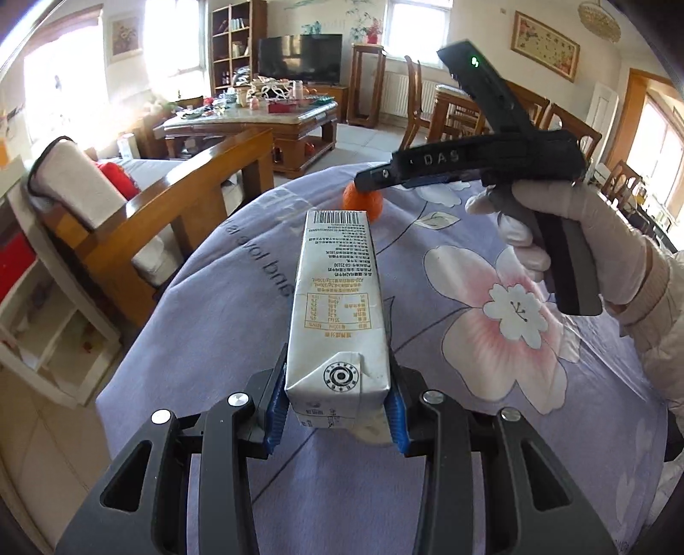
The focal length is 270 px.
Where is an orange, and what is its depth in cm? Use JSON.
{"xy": [352, 199], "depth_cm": 20.7}
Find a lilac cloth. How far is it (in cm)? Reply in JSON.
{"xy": [328, 492], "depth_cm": 9.7}
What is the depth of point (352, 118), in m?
2.73
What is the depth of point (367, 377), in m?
0.09
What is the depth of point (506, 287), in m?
0.19
